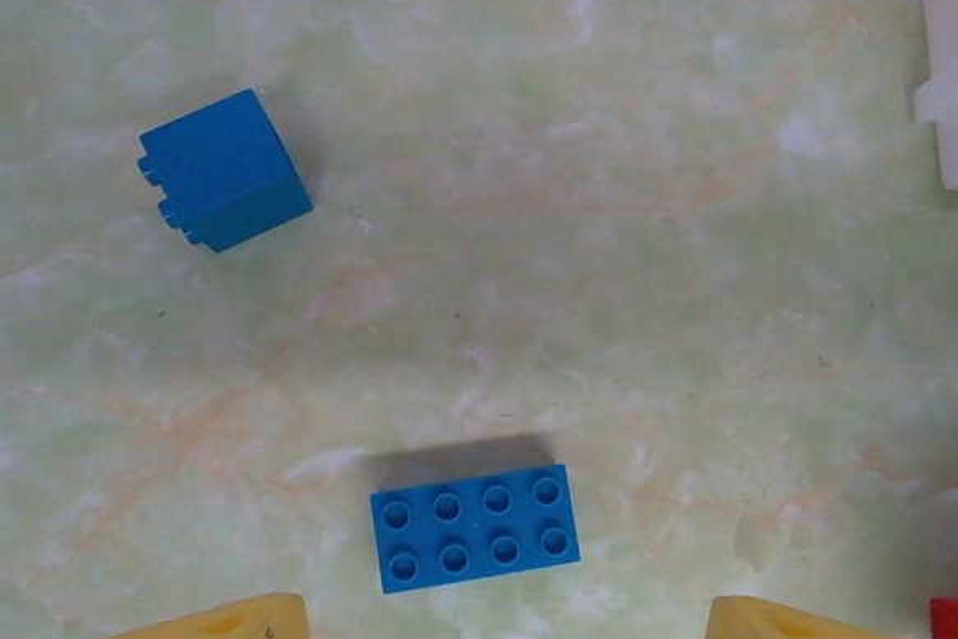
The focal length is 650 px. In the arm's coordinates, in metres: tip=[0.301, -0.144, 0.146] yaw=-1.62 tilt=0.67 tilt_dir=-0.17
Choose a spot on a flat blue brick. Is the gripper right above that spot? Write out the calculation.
Flat blue brick: pixel (475, 528)
Where the gripper would land: (476, 531)
Error right in the image: about 0.000 m
Error up in the image: about 0.001 m
Image right, in the arm's axes = (cos(yaw), sin(yaw)) = (cos(-1.62), sin(-1.62)) = (-0.049, -0.999)
Image up, in the arm's axes = (-sin(yaw), cos(yaw)) = (0.999, -0.049)
Move = error right * image right + error up * image up = 0.000 * (-0.049, -0.999) + 0.001 * (0.999, -0.049) = (0.001, 0.000) m
Goal = tip + move = (0.301, -0.144) + (0.001, 0.000) = (0.302, -0.144) m
Distance to move = sqrt(0.001^2 + 0.000^2) = 0.001 m
Lined up (within 0.02 m)? 0.001 < 0.02, so yes
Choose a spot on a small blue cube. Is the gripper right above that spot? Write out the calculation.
Small blue cube: pixel (225, 166)
Where the gripper would land: (476, 531)
Error right in the image: about -0.082 m
Error up in the image: about 0.113 m
Image right, in the arm's axes = (cos(yaw), sin(yaw)) = (cos(-1.62), sin(-1.62)) = (-0.049, -0.999)
Image up, in the arm's axes = (-sin(yaw), cos(yaw)) = (0.999, -0.049)
Move = error right * image right + error up * image up = -0.082 * (-0.049, -0.999) + 0.113 * (0.999, -0.049) = (0.117, 0.076) m
Goal = tip + move = (0.301, -0.144) + (0.117, 0.076) = (0.418, -0.068) m
Distance to move = sqrt(0.117^2 + 0.076^2) = 0.140 m
Lined up (within 0.02 m)? 0.140 >= 0.02, so no
